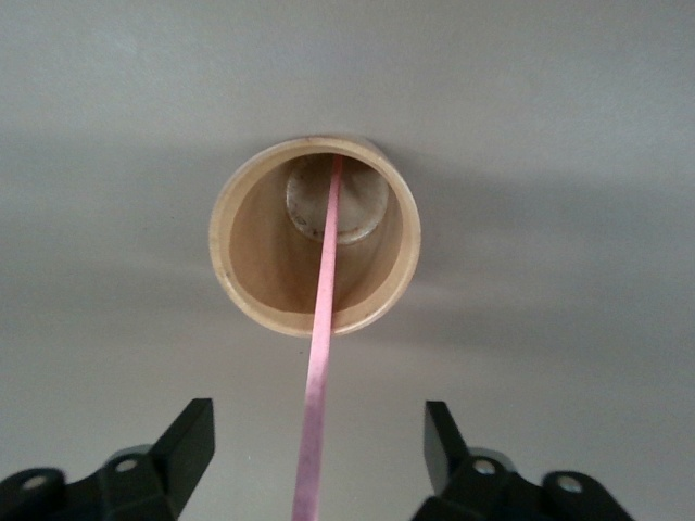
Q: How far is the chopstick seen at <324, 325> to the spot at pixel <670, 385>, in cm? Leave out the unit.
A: 30.7
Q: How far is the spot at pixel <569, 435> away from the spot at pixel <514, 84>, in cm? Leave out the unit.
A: 27.5
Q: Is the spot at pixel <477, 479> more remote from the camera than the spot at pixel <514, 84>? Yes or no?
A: No
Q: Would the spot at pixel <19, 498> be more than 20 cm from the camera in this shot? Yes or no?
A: No
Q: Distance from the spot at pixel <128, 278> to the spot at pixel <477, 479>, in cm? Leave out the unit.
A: 28.6
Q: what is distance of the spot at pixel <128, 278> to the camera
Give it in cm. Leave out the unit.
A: 30.8
